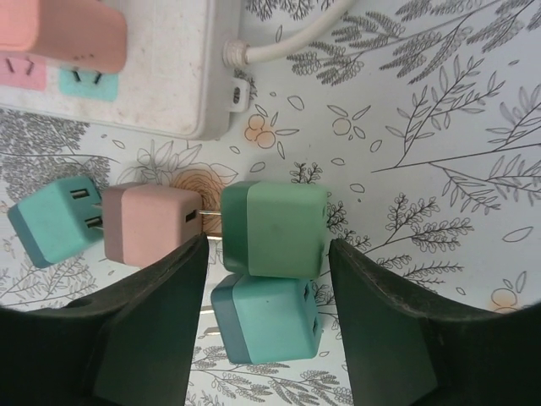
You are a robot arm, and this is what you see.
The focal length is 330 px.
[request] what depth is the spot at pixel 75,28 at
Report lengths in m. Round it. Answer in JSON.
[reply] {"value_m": 0.12}
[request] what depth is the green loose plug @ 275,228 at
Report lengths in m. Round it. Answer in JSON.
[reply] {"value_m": 0.14}
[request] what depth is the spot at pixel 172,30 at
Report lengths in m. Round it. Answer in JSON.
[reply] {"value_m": 0.13}
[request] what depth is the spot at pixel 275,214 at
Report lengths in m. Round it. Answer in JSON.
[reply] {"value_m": 0.14}
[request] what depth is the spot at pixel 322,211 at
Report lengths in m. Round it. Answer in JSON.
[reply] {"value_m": 0.14}
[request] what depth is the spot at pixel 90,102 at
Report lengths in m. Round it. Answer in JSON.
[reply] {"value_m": 0.15}
